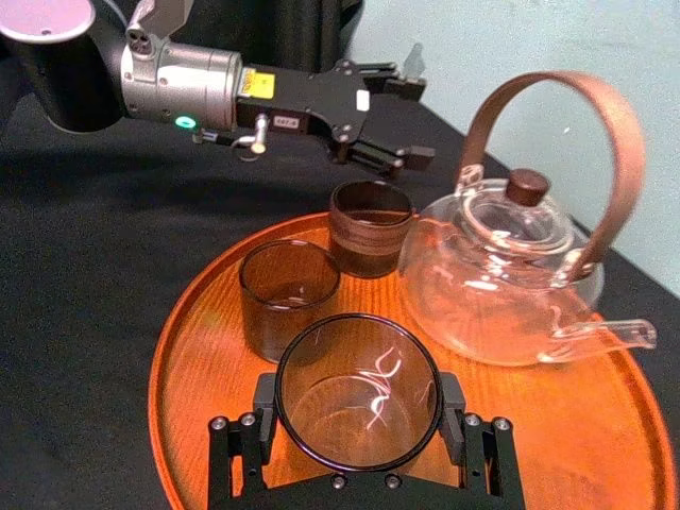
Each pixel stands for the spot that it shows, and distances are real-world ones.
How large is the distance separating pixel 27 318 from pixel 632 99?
0.557m

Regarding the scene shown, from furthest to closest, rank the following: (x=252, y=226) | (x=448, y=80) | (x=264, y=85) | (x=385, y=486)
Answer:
(x=448, y=80) > (x=252, y=226) > (x=264, y=85) > (x=385, y=486)

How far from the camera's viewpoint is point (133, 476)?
229 millimetres

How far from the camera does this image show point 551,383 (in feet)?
0.974

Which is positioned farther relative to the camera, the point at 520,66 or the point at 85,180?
the point at 520,66

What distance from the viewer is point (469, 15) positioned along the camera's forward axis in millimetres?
586

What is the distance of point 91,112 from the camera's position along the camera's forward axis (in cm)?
30.6

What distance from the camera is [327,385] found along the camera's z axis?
20.5 cm

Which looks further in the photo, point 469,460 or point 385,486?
point 469,460

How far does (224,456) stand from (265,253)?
0.565ft

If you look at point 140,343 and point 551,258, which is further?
point 140,343

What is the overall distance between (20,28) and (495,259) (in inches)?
13.10

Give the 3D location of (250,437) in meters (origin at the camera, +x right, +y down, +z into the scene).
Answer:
(-0.033, 0.063, 0.149)

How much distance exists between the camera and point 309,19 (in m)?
0.889

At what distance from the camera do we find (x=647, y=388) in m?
0.285

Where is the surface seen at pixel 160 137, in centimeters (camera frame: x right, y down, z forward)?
(-23.7, -16.2, 54.3)

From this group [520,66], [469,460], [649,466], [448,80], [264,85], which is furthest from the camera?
[448,80]

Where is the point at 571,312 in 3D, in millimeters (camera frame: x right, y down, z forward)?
(146, 33, 265)

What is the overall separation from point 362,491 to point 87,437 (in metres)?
0.201

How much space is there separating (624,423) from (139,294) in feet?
1.187

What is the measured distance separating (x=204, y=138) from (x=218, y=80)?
0.244 feet

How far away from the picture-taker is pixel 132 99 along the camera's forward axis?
302 millimetres

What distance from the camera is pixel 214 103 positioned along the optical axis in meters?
0.306
